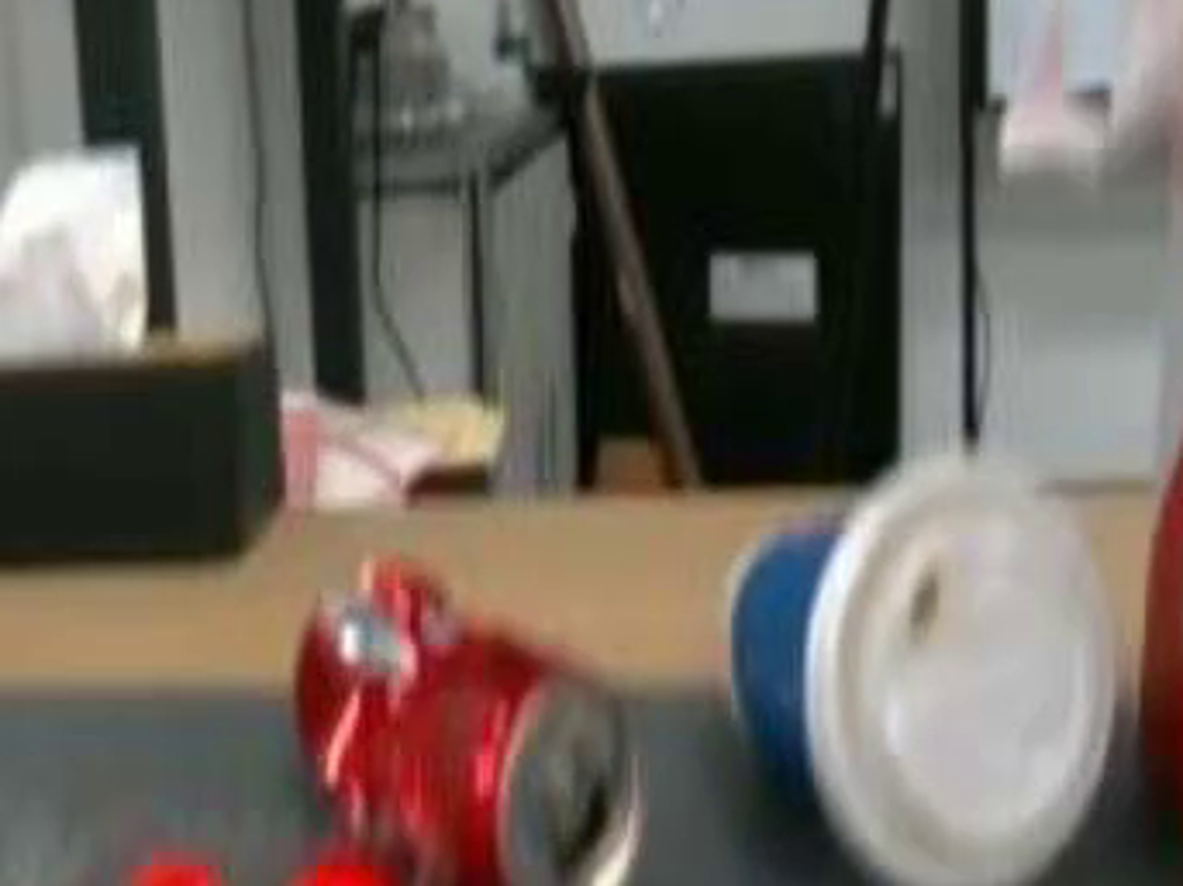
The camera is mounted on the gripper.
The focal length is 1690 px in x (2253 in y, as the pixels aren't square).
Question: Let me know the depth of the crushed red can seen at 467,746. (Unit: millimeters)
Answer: ~451 mm

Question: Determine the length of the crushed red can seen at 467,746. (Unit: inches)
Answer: ~4.9 in

